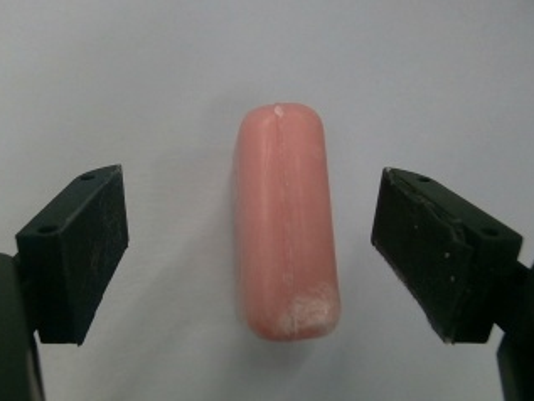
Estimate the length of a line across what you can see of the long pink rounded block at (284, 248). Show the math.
Actual size ≈ 7.6 cm
Endpoints: (272, 105), (292, 339)
Size in the image = √((292 - 272)² + (339 - 105)²) = 235 px
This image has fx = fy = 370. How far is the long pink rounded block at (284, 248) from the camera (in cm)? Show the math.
Distance from the camera = focal length · actual size / size in the image = 370 · 7.6 / 235 = 12.0 cm
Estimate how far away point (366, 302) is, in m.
0.162
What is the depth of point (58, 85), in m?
0.183
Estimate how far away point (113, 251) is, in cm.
10.0
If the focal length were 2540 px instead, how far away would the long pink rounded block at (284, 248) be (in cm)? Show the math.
Distance from the camera = focal length · actual size / size in the image = 2540 · 7.6 / 235 = 82.1 cm
